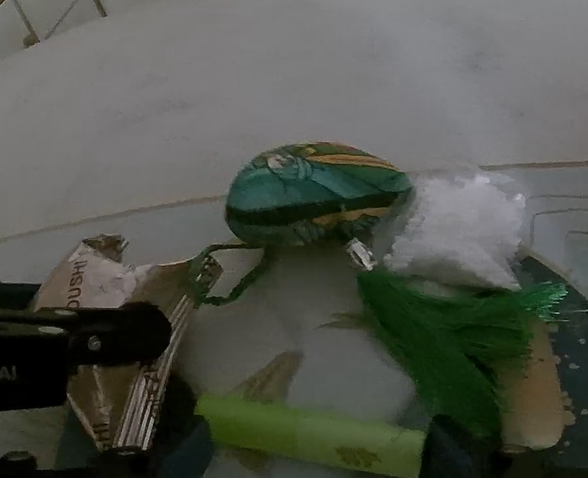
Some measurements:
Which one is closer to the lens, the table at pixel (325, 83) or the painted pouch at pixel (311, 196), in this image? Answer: That would be the painted pouch.
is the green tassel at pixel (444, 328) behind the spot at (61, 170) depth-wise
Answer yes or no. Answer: no
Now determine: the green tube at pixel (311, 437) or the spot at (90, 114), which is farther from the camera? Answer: The spot at (90, 114).
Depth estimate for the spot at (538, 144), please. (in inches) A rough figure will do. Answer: I'd estimate 9 in.
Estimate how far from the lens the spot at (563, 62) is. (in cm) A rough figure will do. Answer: It's roughly 27 cm from the lens.
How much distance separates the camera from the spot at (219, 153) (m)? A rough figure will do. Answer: I'd estimate 0.27 m.
